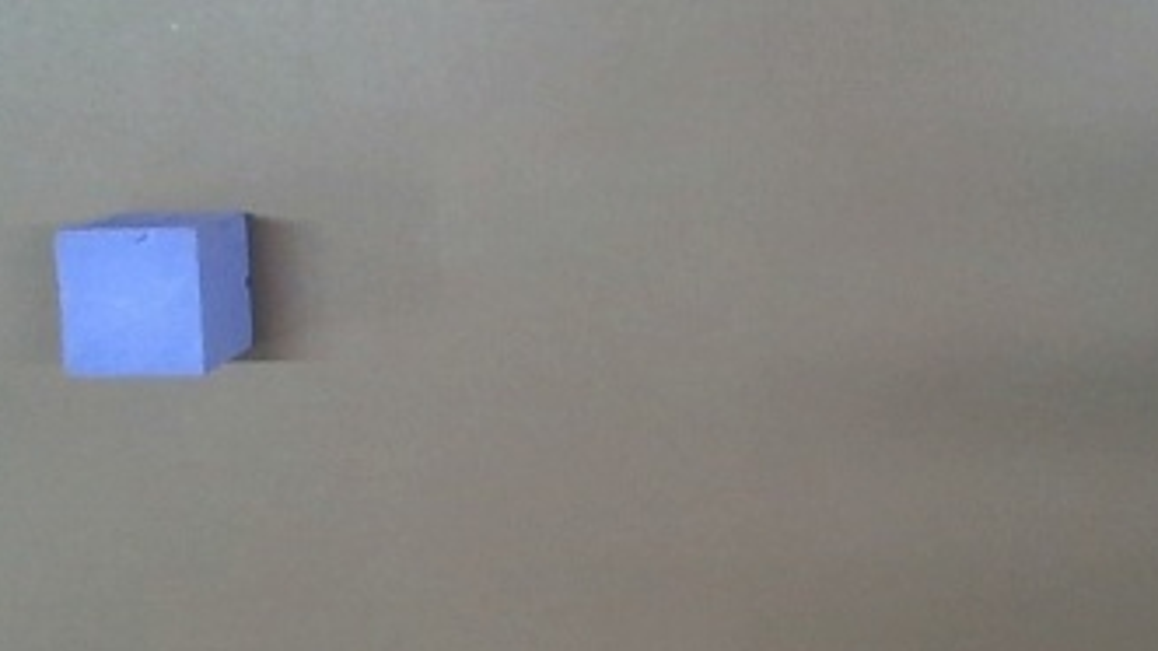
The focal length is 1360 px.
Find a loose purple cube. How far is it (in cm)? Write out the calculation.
Position in the image: (159, 295)
Edges: (56, 303), (252, 292)
Apparent size = √((252 - 56)² + (303 - 292)²) = 196 px
Physical size ≈ 7.8 cm
Distance from the camera = focal length · physical size / apparent size = 1360 · 7.8 / 196 = 54.1 cm
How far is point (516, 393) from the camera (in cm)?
59.9
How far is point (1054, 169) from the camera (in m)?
0.57
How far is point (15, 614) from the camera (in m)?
0.63
